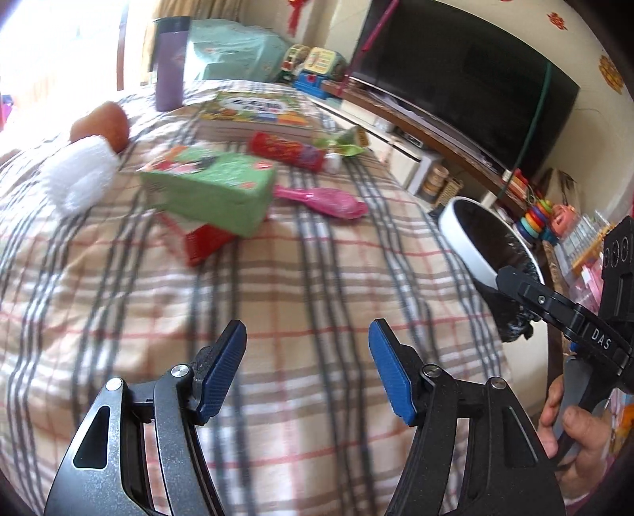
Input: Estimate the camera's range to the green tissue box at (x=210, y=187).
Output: ~0.126 metres.
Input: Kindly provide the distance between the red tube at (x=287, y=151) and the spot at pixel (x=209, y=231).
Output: ~0.163 metres.
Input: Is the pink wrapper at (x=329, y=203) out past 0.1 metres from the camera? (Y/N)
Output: Y.
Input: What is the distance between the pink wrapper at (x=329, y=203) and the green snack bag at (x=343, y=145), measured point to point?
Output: ~0.129 metres.
